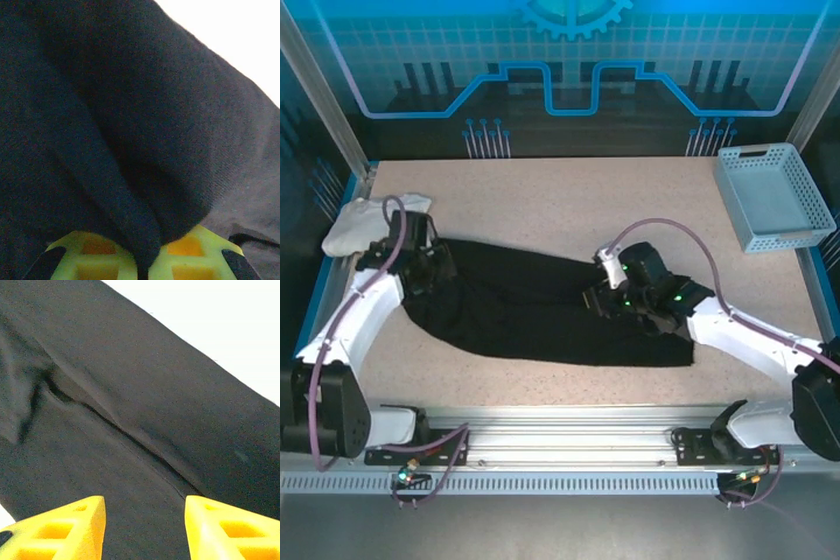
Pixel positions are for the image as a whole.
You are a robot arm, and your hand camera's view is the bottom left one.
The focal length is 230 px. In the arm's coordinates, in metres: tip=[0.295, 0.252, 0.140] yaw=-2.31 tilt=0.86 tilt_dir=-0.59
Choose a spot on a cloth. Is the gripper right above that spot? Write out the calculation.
Cloth: pixel (129, 431)
Going straight down, the gripper lands at: (169, 511)
Offset right in the image ≈ -0.039 m
Offset up in the image ≈ 0.080 m
Image right, in the arm's axes = (cos(yaw), sin(yaw)) = (cos(-2.31), sin(-2.31)) = (-0.674, -0.739)
Image up, in the arm's axes = (-sin(yaw), cos(yaw)) = (0.739, -0.674)
Move = offset right * image right + offset up * image up = -0.039 * (-0.674, -0.739) + 0.080 * (0.739, -0.674) = (0.085, -0.025) m
Goal = tip + move = (0.295, 0.252) + (0.085, -0.025) = (0.380, 0.227) m
Distance to move = sqrt(0.085^2 + (-0.025)^2) = 0.089 m
Lined up (within 0.02 m)? 0.089 >= 0.02, so no
